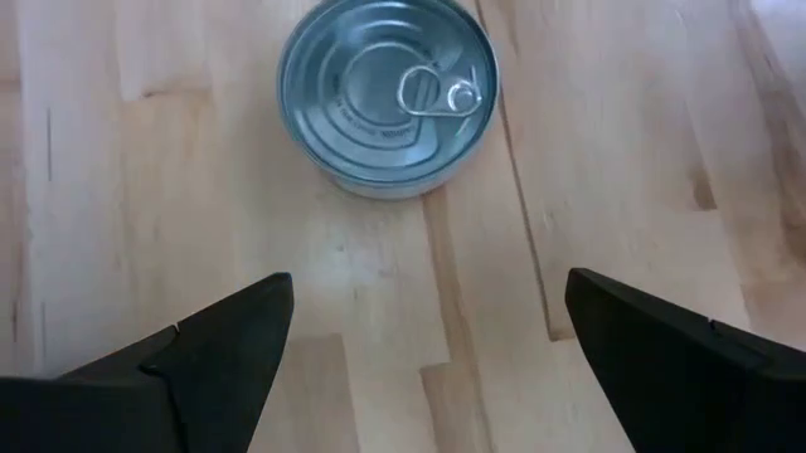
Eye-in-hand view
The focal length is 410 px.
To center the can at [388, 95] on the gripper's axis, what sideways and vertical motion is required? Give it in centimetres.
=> left: 1.5 centimetres, up: 4.8 centimetres
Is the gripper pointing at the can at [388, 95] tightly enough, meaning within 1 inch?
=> nope
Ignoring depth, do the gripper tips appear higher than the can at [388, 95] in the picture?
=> nope
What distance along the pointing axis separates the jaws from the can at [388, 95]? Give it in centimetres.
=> 7.6 centimetres
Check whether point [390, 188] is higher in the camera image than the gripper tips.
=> yep
